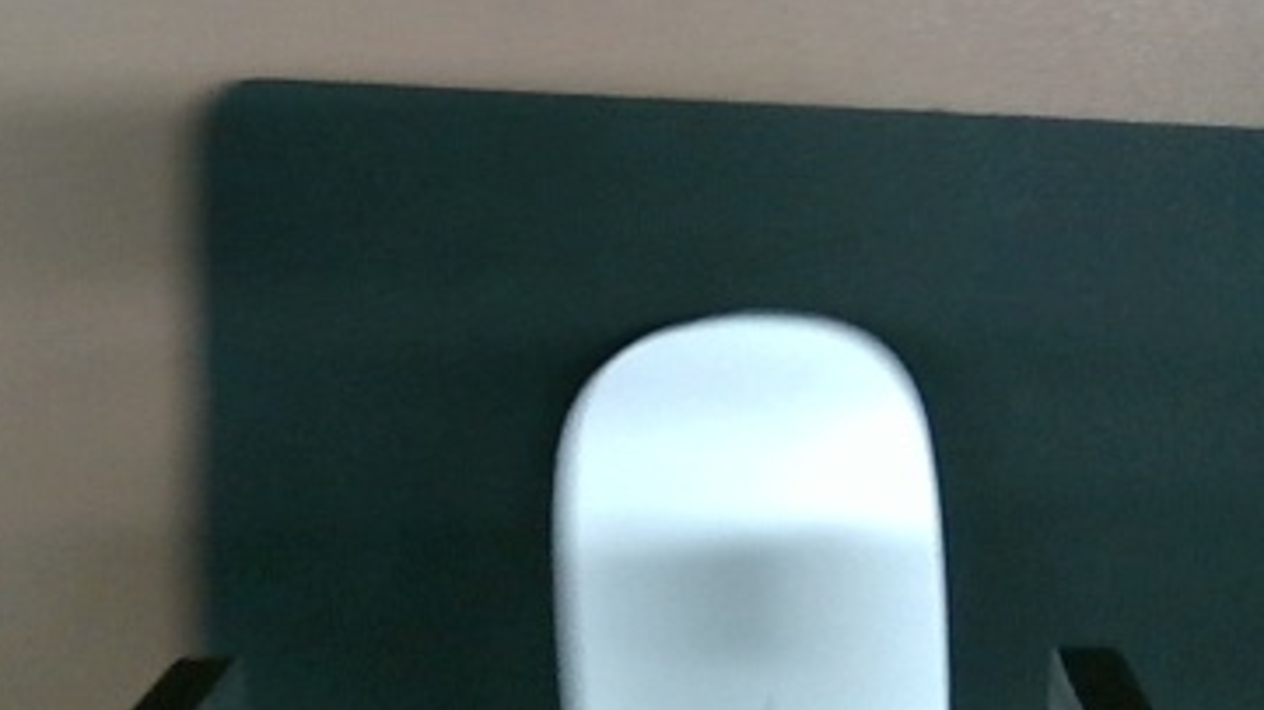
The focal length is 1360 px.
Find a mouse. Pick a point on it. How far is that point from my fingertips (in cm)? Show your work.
Where the fingertips would meet: at (657, 678), depth ≈ 16.4 cm
Mouse: at (754, 641), depth ≈ 21.0 cm
Forward = object depth - fingertip depth = 21.0 - 16.4 = 4.6 cm
Right of the fingertips ≈ 1.2 cm
Down from the fingertips ≈ 1.2 cm
Distance = sqrt(forward^2 + right^2 + down^2) = sqrt(4.6^2 + 1.2^2 + 1.2^2) = 4.9 cm
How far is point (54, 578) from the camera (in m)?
0.226
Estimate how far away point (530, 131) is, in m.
0.218
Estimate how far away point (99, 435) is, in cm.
22.2
